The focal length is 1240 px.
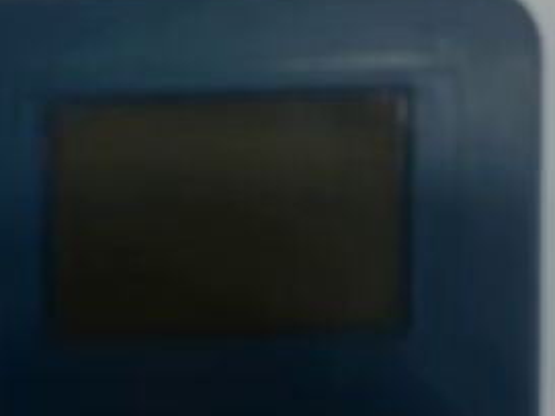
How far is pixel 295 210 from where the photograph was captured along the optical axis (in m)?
0.10

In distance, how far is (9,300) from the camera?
10.0 cm

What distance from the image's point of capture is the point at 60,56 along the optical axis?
101mm

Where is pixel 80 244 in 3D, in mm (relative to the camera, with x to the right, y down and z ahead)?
(-16, 3, 101)

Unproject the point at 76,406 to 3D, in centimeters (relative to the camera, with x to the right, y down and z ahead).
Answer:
(-1.6, 1.6, 10.1)

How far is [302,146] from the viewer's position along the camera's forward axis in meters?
0.10

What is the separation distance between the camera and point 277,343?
10.3 cm

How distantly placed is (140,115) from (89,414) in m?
0.03

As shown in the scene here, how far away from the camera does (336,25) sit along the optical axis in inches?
4.07

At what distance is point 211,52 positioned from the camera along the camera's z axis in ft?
0.34

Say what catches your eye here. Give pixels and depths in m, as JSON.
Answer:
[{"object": "eraser", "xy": [228, 353], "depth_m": 0.102}]

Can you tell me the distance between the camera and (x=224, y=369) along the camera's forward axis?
0.10m

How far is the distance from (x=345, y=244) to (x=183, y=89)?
1.8cm
